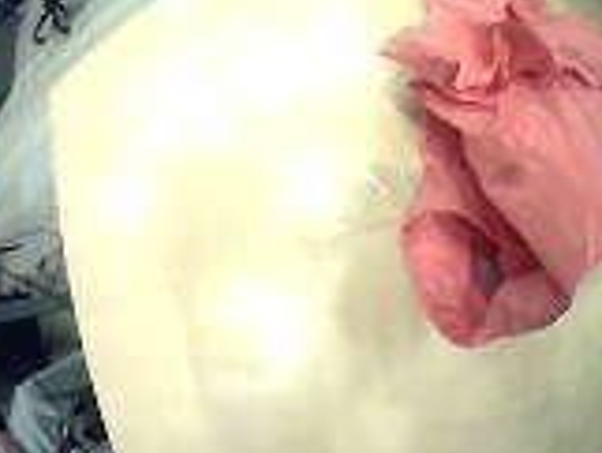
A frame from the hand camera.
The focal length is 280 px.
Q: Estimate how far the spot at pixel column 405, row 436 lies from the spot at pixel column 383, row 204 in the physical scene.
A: About 19.0 cm.
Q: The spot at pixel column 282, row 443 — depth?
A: About 21.4 cm.
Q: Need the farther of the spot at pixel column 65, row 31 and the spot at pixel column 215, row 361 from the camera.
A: The spot at pixel column 65, row 31.
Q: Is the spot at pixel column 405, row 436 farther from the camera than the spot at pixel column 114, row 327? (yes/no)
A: No.
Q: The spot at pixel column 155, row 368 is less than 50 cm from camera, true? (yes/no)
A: Yes.
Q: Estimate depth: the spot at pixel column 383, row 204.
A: About 22.0 cm.
